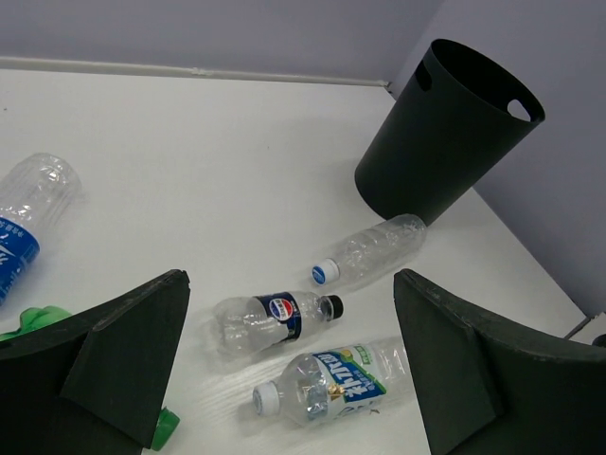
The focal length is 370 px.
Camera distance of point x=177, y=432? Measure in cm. 33.9 cm
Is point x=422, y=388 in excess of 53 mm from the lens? yes
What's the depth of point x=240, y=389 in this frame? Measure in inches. 15.1 in
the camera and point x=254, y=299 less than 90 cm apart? yes
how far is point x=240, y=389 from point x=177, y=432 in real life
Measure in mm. 71 mm
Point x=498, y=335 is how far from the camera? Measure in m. 0.078 m
